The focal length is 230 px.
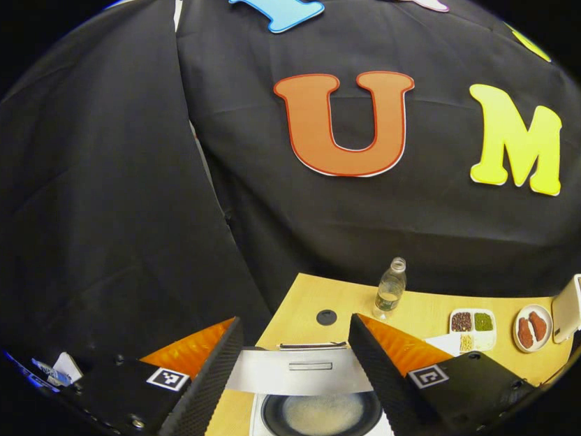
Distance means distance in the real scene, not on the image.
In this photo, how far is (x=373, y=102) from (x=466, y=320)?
61.3 cm

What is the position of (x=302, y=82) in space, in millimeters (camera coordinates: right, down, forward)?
(23, -353, 423)

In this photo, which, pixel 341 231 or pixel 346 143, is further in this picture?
pixel 341 231

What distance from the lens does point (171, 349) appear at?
0.092m

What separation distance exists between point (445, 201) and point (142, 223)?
747 millimetres

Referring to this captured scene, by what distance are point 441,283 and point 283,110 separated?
69.3cm

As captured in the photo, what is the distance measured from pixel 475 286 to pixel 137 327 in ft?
3.523

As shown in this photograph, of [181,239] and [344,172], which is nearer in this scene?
[344,172]

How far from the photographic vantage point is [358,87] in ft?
1.277

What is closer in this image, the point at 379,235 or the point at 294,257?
the point at 379,235

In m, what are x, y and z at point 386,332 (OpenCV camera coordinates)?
(0.059, 0.080, 0.112)

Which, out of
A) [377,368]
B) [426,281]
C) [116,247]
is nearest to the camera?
[377,368]

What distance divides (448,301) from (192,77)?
97.2 centimetres

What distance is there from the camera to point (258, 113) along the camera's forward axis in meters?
0.496

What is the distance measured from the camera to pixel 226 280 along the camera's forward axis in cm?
74.0

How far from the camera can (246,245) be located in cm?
71.4

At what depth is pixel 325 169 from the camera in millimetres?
511

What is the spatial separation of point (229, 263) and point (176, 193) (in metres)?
0.327

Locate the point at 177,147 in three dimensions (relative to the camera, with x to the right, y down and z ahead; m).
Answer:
(-0.301, -0.214, 0.509)

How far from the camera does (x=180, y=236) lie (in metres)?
0.581

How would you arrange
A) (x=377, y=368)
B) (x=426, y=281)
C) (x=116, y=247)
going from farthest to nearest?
(x=426, y=281) → (x=116, y=247) → (x=377, y=368)

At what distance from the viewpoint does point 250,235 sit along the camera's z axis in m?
0.682

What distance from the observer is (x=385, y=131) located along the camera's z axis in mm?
416
